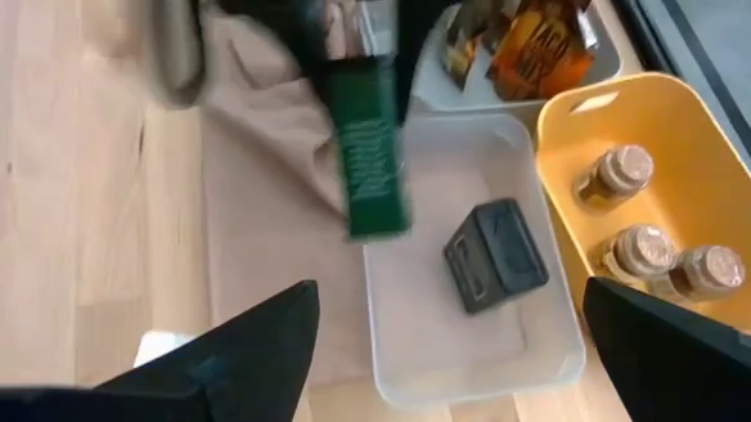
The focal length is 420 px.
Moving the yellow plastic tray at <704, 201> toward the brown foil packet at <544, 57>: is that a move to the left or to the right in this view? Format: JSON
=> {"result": "left"}
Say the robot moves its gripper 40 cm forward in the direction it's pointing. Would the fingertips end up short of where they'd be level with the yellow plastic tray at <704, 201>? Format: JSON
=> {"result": false}
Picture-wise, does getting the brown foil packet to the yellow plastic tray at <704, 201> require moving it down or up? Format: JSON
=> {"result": "down"}
